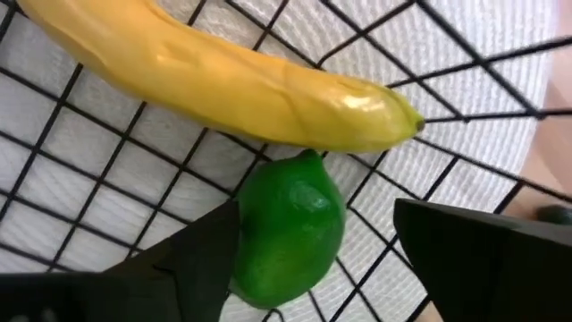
1. If the image were displayed upside down on a monitor, which of the green lime or the yellow banana would a viewer see further up the screen?
The green lime.
2. If the robot must leave behind whichever item appears nearer the top of the photo, which of the yellow banana or the green lime does it take?
The green lime.
